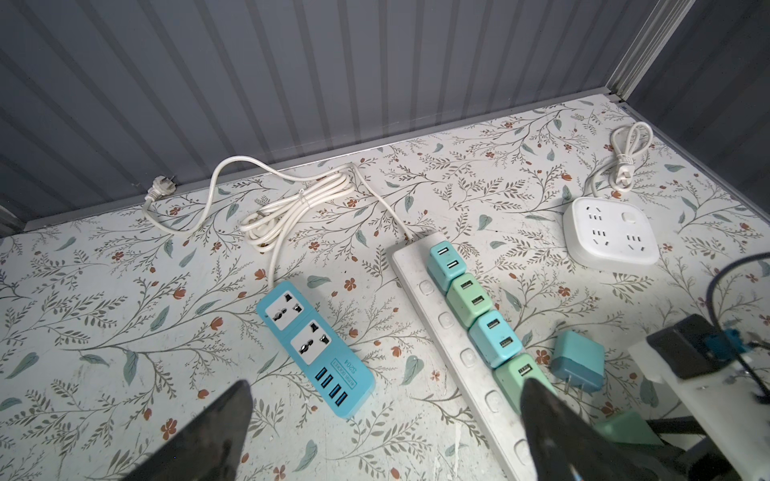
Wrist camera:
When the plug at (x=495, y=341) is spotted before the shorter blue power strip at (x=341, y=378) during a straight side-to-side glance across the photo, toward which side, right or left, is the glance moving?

left

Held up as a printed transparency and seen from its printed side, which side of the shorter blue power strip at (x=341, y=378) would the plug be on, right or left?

right

